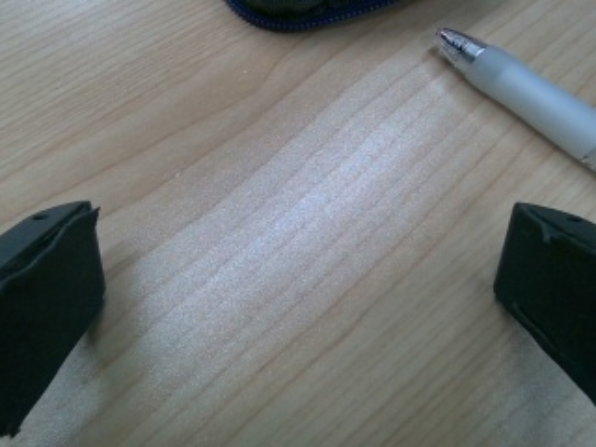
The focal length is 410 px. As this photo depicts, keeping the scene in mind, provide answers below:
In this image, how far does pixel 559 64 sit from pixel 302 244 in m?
0.102

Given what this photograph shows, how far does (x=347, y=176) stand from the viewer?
111mm

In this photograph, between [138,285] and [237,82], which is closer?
[138,285]

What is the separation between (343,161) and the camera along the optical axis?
112 millimetres

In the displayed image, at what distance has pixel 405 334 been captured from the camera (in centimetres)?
9.6

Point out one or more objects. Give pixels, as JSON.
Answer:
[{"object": "clear-barrelled pen", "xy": [548, 108]}]

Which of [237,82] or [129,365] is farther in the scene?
[237,82]

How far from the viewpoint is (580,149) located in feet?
0.366

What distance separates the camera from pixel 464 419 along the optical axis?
0.090 m

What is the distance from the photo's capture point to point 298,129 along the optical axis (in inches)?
4.54

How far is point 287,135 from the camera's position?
11.4 centimetres

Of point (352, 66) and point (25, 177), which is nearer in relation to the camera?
point (25, 177)

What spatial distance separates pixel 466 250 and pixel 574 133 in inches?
1.74

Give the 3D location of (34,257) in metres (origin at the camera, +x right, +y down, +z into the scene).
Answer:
(-0.043, 0.006, 0.064)

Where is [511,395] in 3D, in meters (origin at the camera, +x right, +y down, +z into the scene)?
(0.047, 0.038, 0.092)

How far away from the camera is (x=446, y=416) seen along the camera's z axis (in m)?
0.090

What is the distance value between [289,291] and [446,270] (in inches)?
1.54

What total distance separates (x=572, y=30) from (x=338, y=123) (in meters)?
0.088
